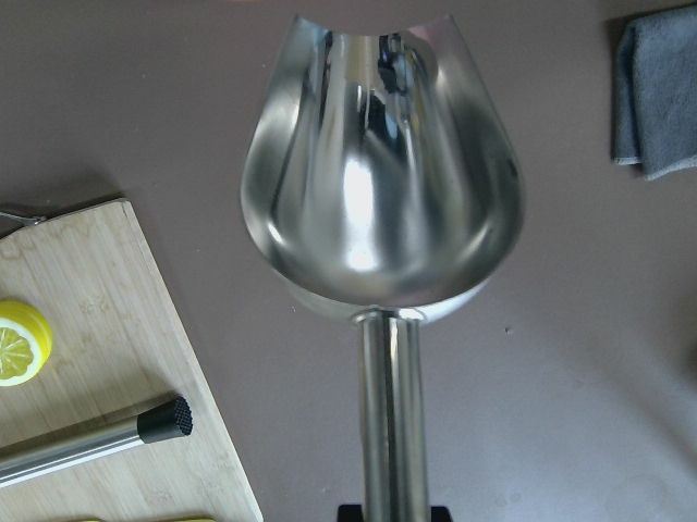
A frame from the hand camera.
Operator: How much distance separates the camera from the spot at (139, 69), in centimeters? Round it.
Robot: About 36 centimeters.
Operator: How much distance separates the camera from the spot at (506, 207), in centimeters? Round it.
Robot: About 16 centimeters.
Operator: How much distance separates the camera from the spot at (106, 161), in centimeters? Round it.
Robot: About 38 centimeters.
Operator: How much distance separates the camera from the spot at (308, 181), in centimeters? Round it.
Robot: About 16 centimeters.
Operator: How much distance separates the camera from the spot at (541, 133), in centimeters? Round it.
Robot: About 41 centimeters.
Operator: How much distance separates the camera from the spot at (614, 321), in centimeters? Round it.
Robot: About 47 centimeters.
